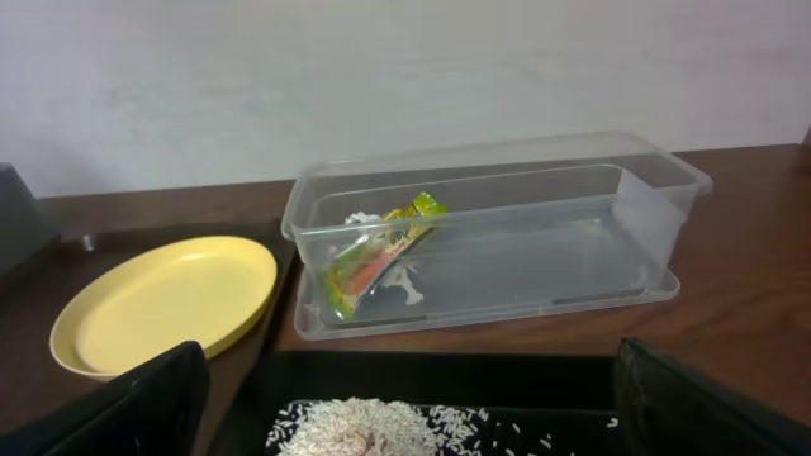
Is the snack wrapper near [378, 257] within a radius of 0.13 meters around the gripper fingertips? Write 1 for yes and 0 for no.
0
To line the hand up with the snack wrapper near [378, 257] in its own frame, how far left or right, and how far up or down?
0.021 meters to the left / 0.091 meters down
